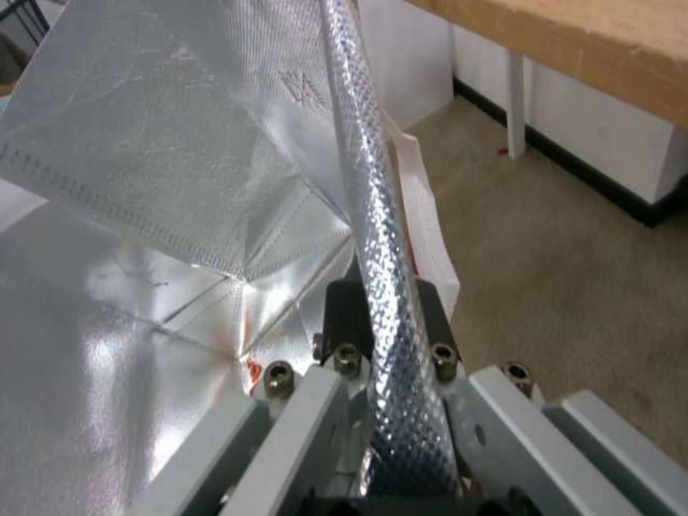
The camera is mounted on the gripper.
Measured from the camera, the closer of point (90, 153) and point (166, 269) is point (90, 153).
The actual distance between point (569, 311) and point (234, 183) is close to 34.5 in.
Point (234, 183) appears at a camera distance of 10.0 in.
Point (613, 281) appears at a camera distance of 33.5 in.
